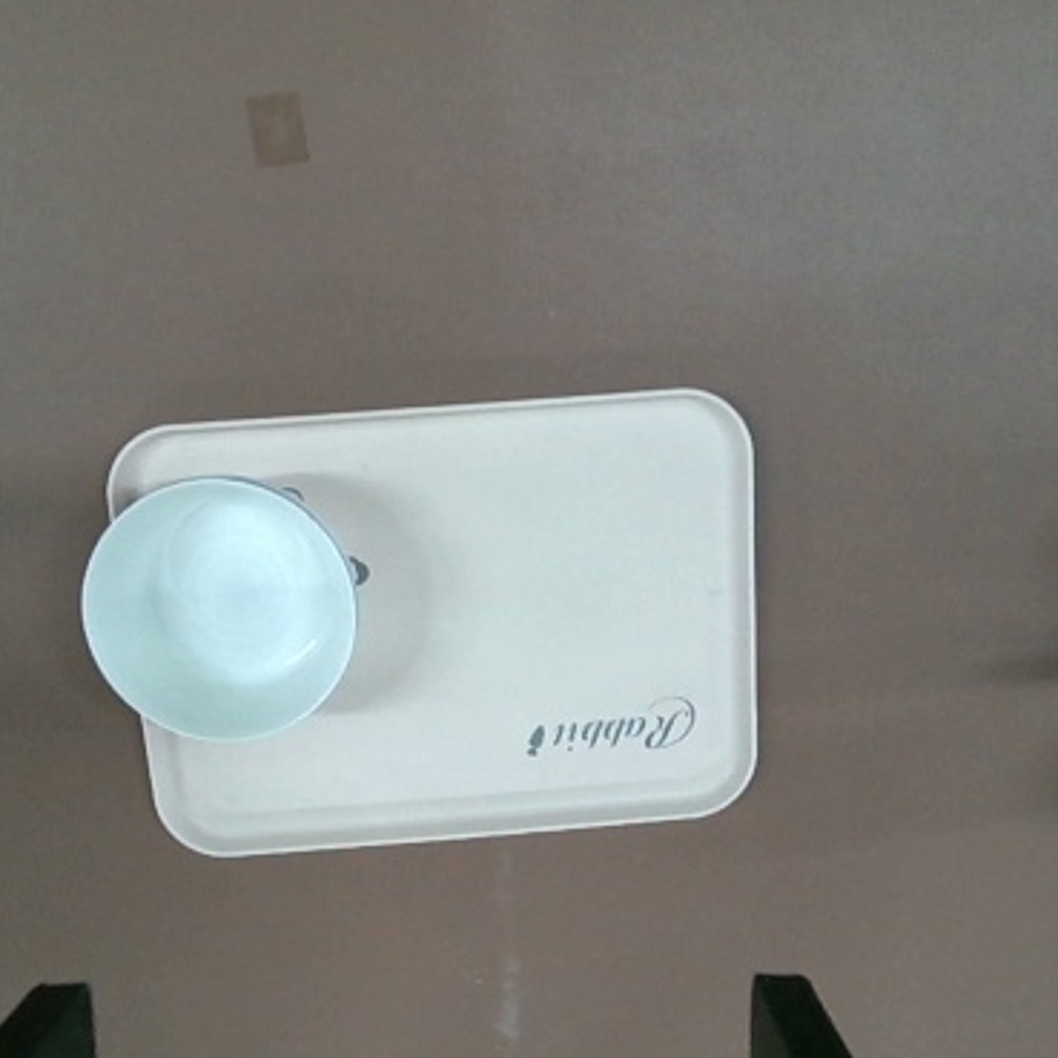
**Question:** I'm about to grab the light blue cup at column 219, row 589. How wide is it?
**Answer:** Just about 11.8cm.

**Question:** Please tell me the depth of the light blue cup at column 219, row 589 as seen from the camera.
**Answer:** 52.3cm.

